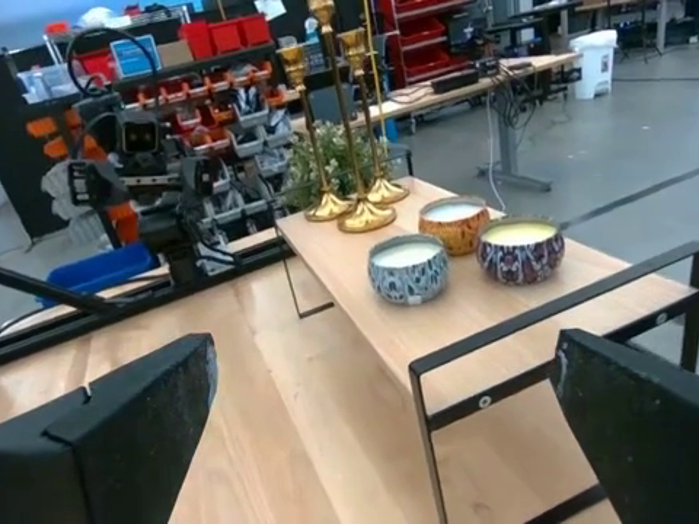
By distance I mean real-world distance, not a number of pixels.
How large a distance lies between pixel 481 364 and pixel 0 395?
0.70 meters

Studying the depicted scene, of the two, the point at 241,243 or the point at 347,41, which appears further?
the point at 241,243

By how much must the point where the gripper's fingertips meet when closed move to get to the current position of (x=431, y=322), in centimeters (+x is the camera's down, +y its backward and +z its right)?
(2.3, -22.5, 5.0)

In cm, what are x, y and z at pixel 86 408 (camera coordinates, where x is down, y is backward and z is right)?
(2.1, -6.6, -3.8)

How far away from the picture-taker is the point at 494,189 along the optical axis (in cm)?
327.3

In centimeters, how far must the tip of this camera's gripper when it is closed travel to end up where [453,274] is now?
29.0

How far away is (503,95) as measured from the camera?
9.512 feet

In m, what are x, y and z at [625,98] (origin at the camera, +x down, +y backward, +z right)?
(-1.630, -4.747, 2.743)

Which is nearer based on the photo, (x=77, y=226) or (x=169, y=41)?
(x=169, y=41)

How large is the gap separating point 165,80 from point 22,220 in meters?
3.26

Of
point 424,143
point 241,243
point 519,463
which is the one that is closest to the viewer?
point 519,463

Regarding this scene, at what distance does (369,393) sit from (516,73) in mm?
2744

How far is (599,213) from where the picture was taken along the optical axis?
266.9cm

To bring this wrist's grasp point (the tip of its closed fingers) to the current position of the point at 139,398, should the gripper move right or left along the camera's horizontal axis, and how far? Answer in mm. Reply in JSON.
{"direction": "left", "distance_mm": 40}

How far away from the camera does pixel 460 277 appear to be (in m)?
0.38

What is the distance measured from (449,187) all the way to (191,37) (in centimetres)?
206.1

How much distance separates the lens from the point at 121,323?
0.77 meters

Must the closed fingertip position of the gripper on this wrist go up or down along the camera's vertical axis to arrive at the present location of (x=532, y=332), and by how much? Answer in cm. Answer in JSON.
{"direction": "down", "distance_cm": 2.5}

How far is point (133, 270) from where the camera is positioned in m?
2.34

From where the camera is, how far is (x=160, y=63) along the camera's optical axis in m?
2.19

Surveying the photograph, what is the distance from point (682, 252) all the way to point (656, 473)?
0.862 feet

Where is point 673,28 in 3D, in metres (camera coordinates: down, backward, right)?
(-2.964, -6.062, 4.103)

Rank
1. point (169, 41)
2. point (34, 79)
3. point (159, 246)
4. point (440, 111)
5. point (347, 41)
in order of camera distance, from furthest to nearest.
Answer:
point (440, 111) > point (34, 79) > point (169, 41) > point (159, 246) > point (347, 41)

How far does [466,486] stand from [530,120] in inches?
193.69

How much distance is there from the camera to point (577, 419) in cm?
9.5

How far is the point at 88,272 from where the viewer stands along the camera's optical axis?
7.963 feet

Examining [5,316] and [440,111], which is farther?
[440,111]
